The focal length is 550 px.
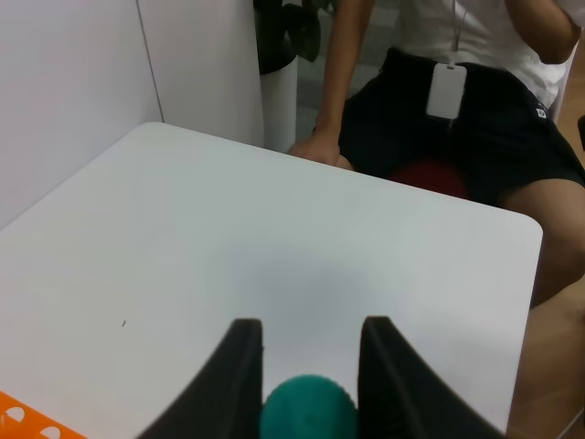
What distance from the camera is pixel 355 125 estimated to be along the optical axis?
109.9 centimetres

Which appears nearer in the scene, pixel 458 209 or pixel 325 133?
pixel 458 209

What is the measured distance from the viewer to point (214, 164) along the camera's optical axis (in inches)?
29.52

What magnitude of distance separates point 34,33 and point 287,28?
0.962 m

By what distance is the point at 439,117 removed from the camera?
1.074m

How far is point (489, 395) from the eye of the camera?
481 mm

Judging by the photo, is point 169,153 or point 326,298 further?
point 169,153

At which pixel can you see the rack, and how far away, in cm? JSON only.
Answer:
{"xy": [27, 423], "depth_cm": 40.5}

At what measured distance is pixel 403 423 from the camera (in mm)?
83

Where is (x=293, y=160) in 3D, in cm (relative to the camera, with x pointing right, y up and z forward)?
(-0.4, 8.5, 76.0)

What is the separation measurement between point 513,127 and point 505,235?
1.384 ft

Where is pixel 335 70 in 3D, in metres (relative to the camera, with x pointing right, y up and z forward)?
(0.068, 0.266, 0.974)

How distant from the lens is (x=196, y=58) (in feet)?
3.037

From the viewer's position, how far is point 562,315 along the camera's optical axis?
1391mm

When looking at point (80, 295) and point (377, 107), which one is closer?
point (80, 295)

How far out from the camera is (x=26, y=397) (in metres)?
0.476

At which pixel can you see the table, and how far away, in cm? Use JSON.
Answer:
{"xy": [275, 248], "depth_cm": 62.3}

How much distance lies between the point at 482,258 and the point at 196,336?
1.046ft

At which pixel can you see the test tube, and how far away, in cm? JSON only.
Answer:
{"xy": [308, 411], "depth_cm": 11.4}

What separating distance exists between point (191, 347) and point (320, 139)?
0.498m
